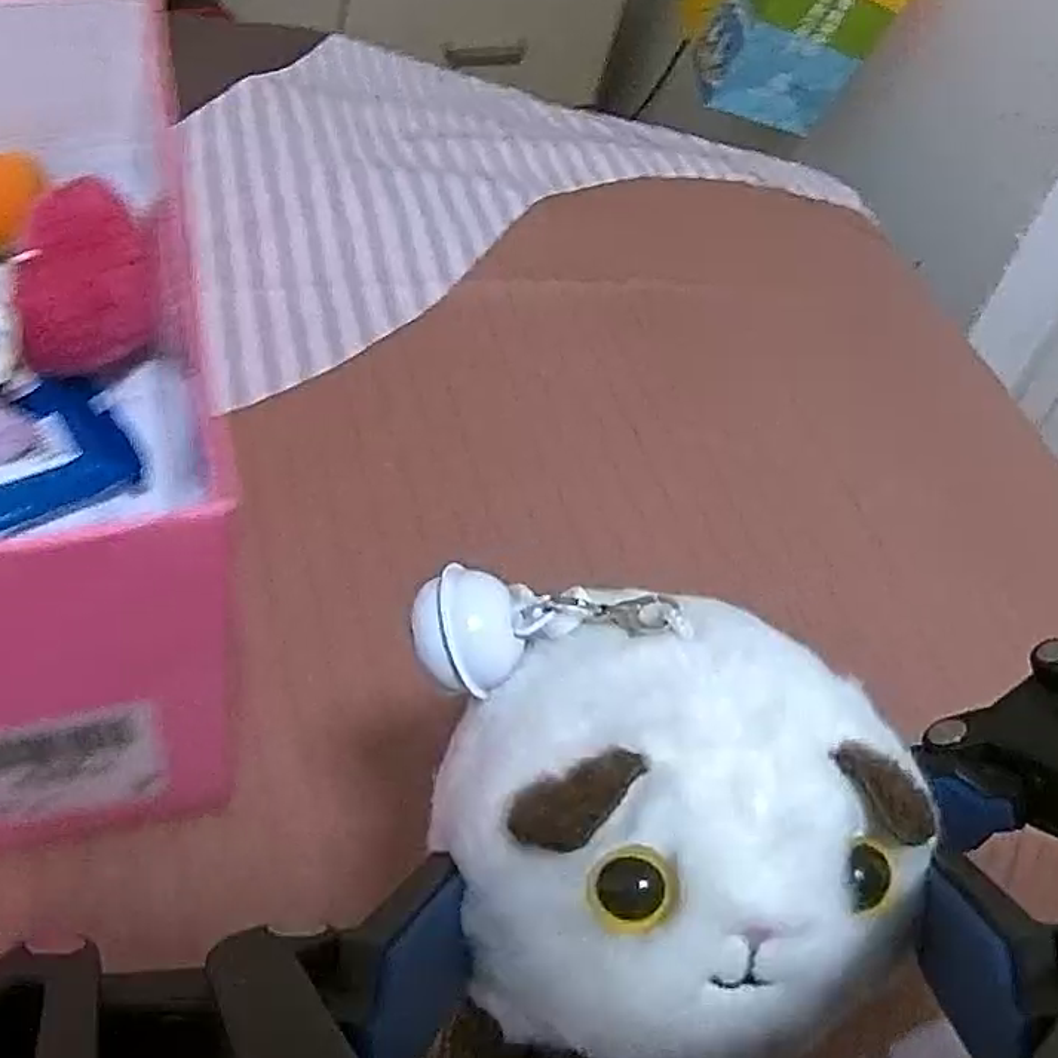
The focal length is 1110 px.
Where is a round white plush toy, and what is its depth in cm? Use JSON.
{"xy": [687, 830], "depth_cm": 13.7}
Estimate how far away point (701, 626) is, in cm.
16.5
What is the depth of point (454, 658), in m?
0.170
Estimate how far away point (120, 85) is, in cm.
34.2
